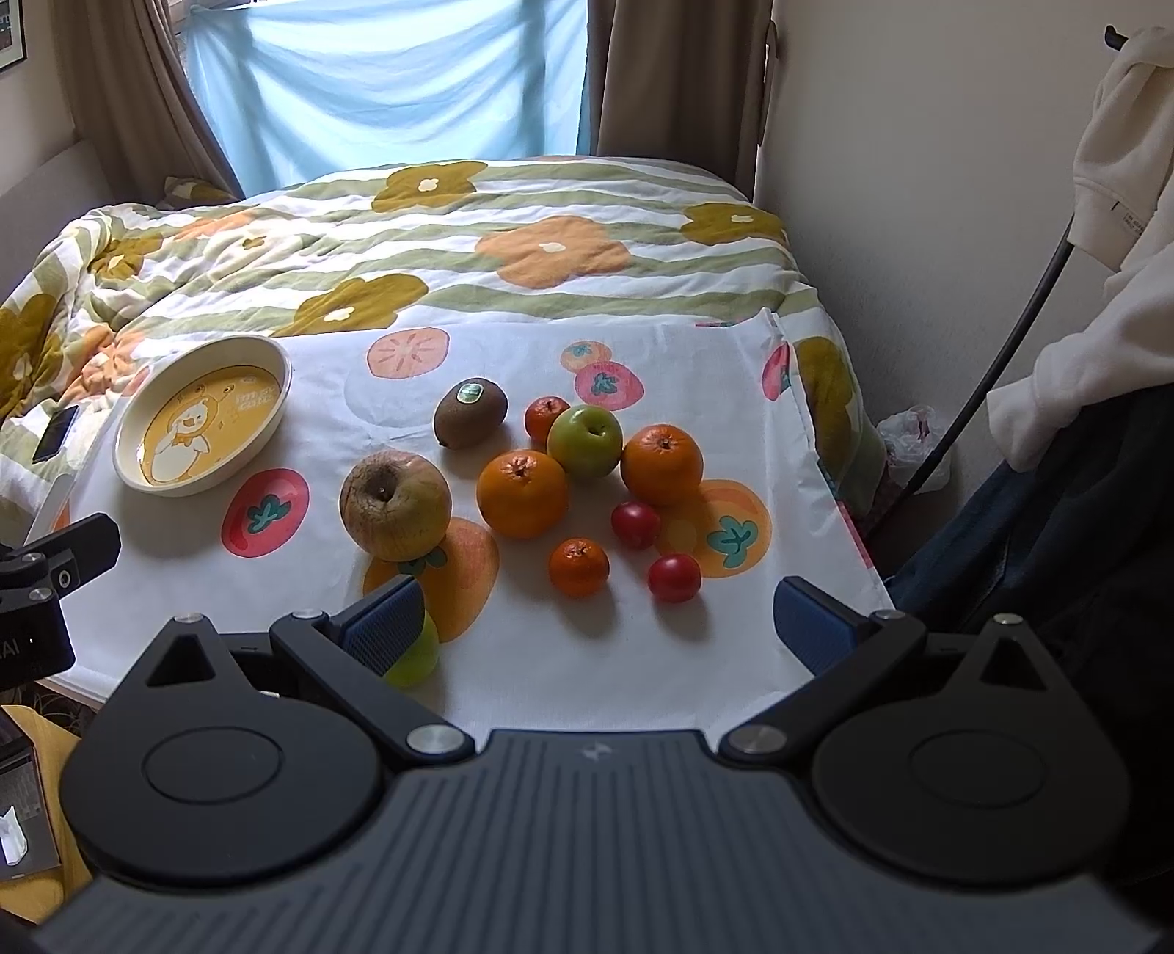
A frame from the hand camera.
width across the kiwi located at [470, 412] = 2.4 inches
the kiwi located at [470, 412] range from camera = 15.5 inches
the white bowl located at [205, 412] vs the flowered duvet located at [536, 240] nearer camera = The white bowl
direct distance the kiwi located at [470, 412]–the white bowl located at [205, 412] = 10.9 inches
